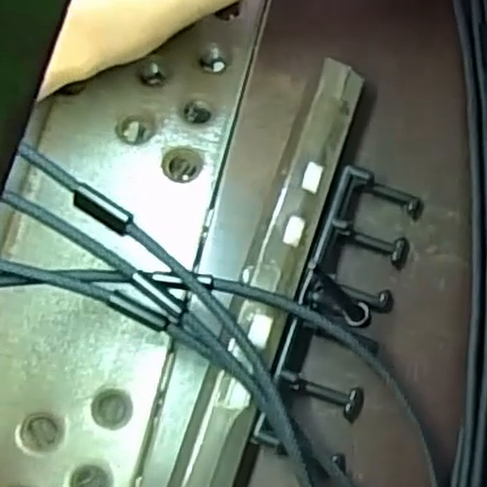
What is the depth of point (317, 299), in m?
0.251
